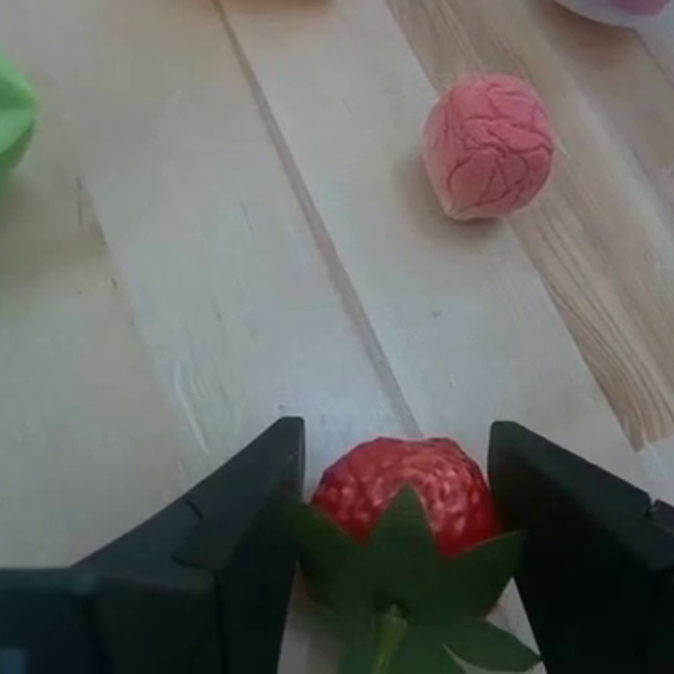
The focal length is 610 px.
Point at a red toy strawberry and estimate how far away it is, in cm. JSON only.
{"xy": [409, 560], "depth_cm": 8.5}
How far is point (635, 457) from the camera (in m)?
0.129
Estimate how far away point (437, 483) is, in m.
0.092
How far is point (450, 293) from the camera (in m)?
0.133
